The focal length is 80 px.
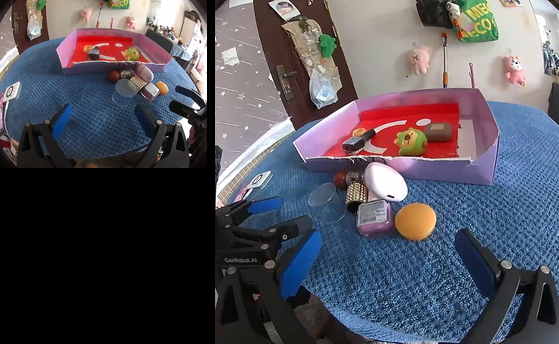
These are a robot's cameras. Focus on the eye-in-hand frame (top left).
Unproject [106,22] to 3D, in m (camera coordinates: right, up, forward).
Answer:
(0.061, 0.975, 1.017)

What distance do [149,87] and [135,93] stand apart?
0.168ft

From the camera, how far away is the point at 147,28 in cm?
112.9

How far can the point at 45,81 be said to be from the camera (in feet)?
0.53

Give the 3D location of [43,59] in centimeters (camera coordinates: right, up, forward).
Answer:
(-22.1, 8.7, 22.8)

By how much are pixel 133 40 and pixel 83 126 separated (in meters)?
0.41

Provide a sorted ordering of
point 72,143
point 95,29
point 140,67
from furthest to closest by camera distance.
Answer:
point 95,29 > point 140,67 > point 72,143

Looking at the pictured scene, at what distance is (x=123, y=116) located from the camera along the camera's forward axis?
0.410ft

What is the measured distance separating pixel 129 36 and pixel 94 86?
1.039 ft

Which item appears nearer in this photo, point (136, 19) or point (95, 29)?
point (95, 29)

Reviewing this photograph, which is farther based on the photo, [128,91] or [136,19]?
[136,19]

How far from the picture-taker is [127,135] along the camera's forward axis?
0.10 meters

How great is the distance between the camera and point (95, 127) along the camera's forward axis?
11.1 cm

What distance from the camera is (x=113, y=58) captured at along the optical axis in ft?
0.78

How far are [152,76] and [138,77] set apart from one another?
0.03 m

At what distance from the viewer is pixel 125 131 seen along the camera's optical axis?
0.351 ft

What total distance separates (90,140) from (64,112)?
58mm

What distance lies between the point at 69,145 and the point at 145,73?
0.19 meters

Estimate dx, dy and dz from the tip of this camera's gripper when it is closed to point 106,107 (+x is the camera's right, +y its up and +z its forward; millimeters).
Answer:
(6, -8, 5)

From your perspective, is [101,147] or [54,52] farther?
[54,52]

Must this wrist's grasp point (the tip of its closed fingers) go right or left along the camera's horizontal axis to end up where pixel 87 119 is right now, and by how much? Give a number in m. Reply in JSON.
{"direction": "left", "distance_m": 0.025}

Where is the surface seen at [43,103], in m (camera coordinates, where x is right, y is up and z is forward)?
(-0.120, -0.042, 0.125)

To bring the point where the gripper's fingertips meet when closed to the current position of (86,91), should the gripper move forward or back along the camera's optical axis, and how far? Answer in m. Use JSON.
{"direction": "forward", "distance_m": 0.023}

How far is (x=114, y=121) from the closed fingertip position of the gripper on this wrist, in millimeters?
37

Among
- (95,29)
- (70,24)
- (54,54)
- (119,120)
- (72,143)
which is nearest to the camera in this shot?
(72,143)

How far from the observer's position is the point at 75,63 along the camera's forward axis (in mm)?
148

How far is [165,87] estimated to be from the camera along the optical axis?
153 mm
